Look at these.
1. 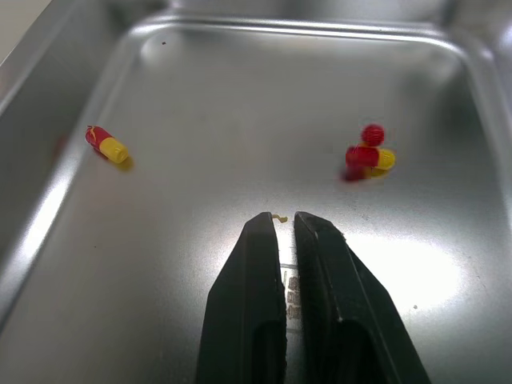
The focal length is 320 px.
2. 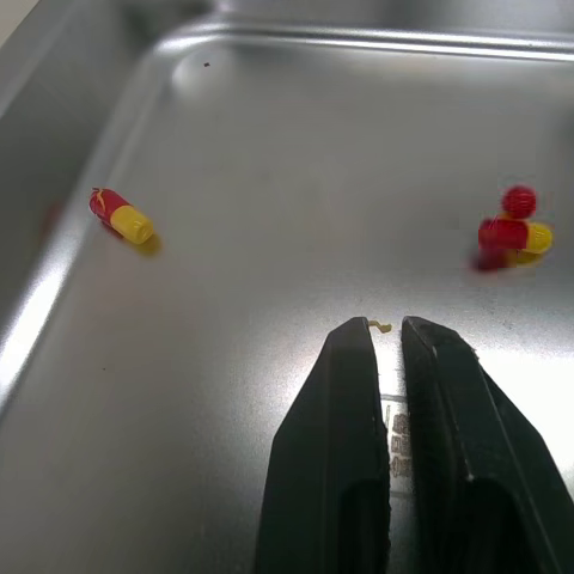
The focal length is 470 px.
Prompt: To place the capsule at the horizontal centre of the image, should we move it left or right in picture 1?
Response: Right.

